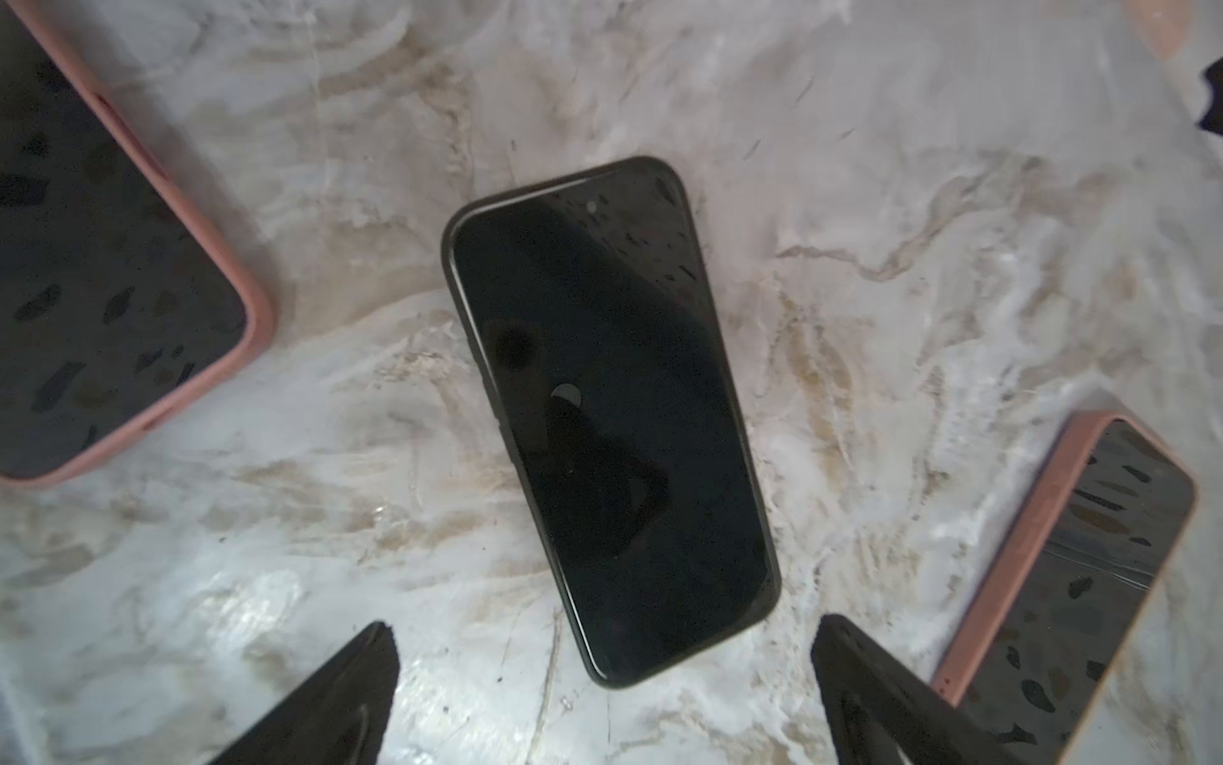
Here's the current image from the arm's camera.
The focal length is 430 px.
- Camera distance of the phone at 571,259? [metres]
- 0.125m
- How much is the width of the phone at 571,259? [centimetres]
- 7.4cm
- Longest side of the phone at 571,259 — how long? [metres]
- 0.148m
